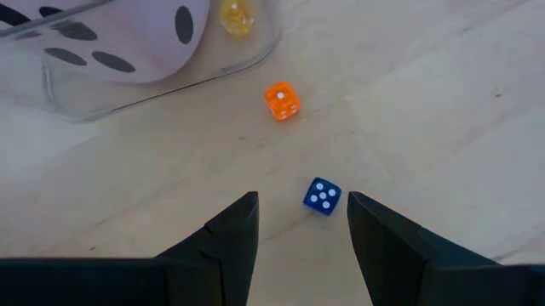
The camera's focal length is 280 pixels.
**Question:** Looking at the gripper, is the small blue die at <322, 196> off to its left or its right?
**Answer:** Right.

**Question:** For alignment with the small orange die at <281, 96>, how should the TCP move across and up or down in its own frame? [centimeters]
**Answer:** Left by 0.7cm, then up by 3.6cm.

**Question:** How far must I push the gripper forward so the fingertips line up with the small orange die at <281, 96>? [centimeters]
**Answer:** 4.2cm.

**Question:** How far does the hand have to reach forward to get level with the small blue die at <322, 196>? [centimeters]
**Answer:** 1.5cm.

